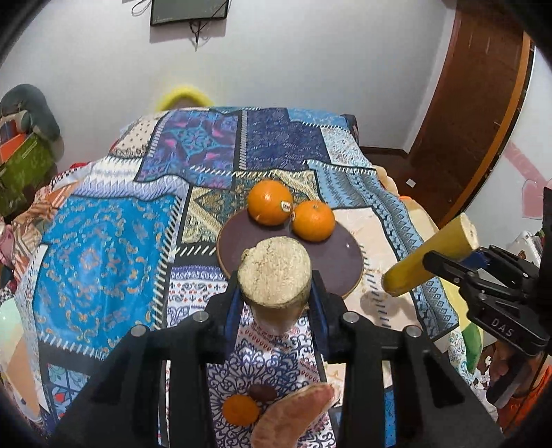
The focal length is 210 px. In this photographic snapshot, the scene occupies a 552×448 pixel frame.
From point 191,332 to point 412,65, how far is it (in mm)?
2126

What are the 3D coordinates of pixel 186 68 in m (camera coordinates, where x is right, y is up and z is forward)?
(-0.495, 0.849, 0.864)

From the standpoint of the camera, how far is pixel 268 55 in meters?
0.95

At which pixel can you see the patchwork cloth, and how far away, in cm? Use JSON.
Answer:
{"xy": [102, 248], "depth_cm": 21.0}

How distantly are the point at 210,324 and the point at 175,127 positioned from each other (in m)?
0.46

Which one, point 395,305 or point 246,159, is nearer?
point 395,305

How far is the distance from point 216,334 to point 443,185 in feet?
7.08

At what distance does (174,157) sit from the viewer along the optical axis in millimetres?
346

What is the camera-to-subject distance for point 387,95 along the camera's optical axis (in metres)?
1.36

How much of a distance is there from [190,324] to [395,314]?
0.28 m

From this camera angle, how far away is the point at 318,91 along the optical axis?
1.22m

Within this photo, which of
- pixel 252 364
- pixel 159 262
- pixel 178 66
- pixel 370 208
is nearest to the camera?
pixel 252 364

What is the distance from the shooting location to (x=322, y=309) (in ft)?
0.27

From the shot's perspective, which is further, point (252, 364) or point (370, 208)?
point (370, 208)

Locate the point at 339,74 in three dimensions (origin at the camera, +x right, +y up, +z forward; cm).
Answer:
(43.5, 102.3, 114.7)

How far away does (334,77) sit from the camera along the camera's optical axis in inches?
45.78

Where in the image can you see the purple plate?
[241,255]

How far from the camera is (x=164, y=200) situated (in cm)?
29.0

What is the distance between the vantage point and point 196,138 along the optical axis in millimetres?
417
